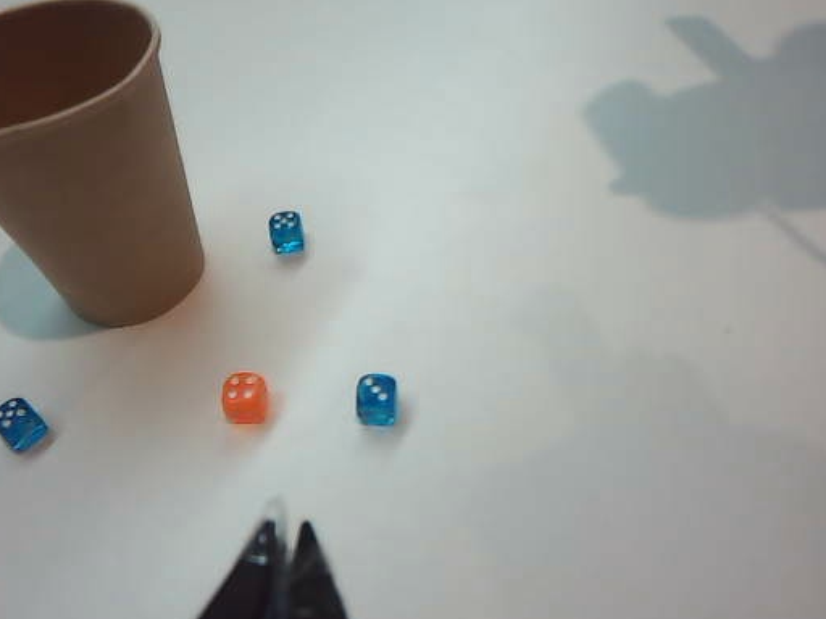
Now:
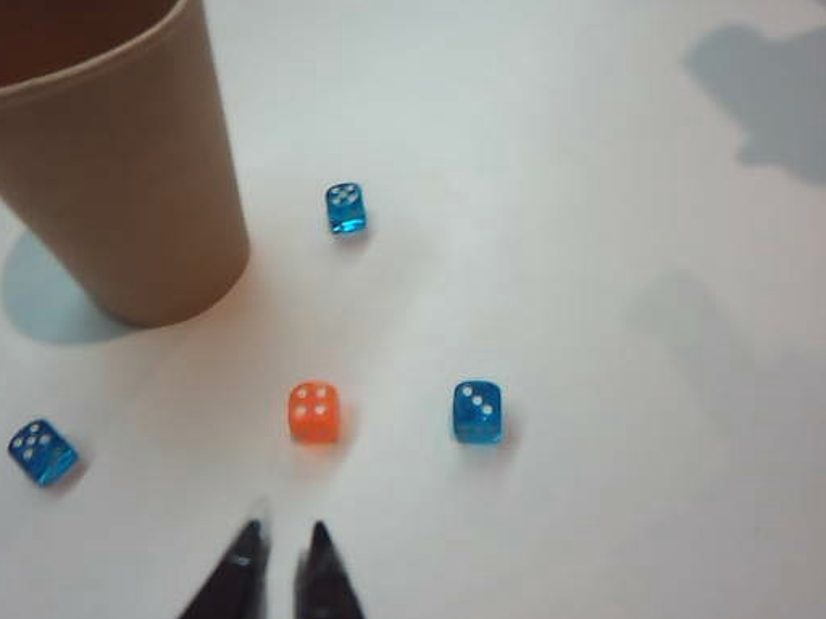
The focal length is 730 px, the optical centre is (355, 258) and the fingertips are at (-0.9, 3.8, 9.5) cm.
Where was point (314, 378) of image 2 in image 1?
[246, 369]
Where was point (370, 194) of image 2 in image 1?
[307, 220]
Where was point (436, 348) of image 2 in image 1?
[351, 348]
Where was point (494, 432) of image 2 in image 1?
[389, 415]
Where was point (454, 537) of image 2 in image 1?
[349, 498]
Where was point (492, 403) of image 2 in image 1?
[388, 392]
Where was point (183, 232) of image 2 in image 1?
[142, 248]
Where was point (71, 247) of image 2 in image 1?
[49, 257]
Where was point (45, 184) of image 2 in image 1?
[28, 206]
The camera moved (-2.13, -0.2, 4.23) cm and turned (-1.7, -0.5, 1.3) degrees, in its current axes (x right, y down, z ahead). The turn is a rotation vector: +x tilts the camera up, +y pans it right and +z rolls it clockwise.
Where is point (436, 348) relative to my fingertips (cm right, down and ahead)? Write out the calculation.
Match in image 1: (351, 348)
Lens distortion: small
Without the rotation = (351, 348) rotated by (1.7, 0.5, -1.3) degrees = (359, 326)
Shift in x = 359 − 436 = -77 px
Pixels from centre = 359 − 355 = 4 px
Depth = (focal length × move right − pixels from centre × move ahead) / shift = (730 × (-2.13) − 4 × 4.23) / (-77) = (-1554.9 − 16.92) / (-77) = -1571.82 / (-77) = 20.4 cm
Right of the camera = (x − centre x) × depth / focal length = (436 − 355) × 20.4 / 730 = 2.3 cm
Down from the camera = (y − centre y) × depth / focal length = (348 − 258) × 20.4 / 730 = 2.5 cm
From the fingertips = (right, down, depth) − fingertips = (2.3, 2.5, 20.4) − (-0.9, 3.8, 9.5) = (3.2, -1.3, 10.9) cm
Would closing now pinch that exact spot? no
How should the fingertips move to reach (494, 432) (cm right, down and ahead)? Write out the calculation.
Match in image 1: (389, 415)
Lens distortion: small
Without the rotation = (389, 415) rotated by (1.7, 0.5, -1.3) degrees = (398, 392)
Shift in x = 398 − 494 = -96 px
Pixels from centre = 398 − 355 = 43 px
Depth = (focal length × move right − pixels from centre × move ahead) / shift = (730 × (-2.13) − 43 × 4.23) / (-96) = (-1554.9 − 181.89) / (-96) = -1736.79 / (-96) = 18.1 cm
Right of the camera = (x − centre x) × depth / focal length = (494 − 355) × 18.1 / 730 = 3.4 cm
Down from the camera = (y − centre y) × depth / focal length = (432 − 258) × 18.1 / 730 = 4.3 cm
From the fingertips = (right, down, depth) − fingertips = (3.4, 4.3, 18.1) − (-0.9, 3.8, 9.5) = (4.3, 0.5, 8.6) cm
Would closing now pinch that exact spot? no
